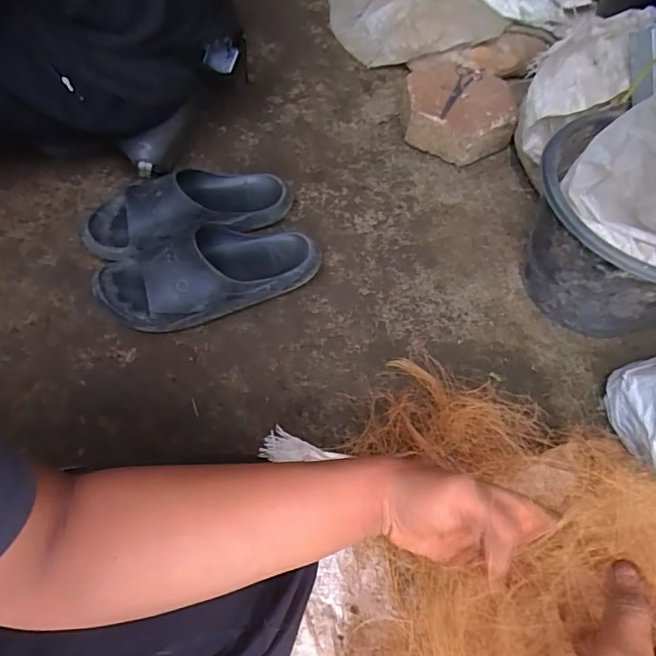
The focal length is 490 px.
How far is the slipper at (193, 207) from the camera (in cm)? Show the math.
Edges: (82, 235), (289, 189)
Physical span across the view ~ 31.6 cm
Span in the image = sqrt((289 - 82)**2 + (235 - 189)**2) = 212 px
Distance from the camera = focal length * physical span / span in the image = 490 * 31.6 / 212 = 73.0 cm
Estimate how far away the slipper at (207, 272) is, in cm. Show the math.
Edges: (109, 310), (309, 238)
Physical span across the view ~ 29.2 cm
Span in the image = sqrt((309 - 109)**2 + (310 - 238)**2) = 213 px
Distance from the camera = focal length * physical span / span in the image = 490 * 29.2 / 213 = 67.2 cm
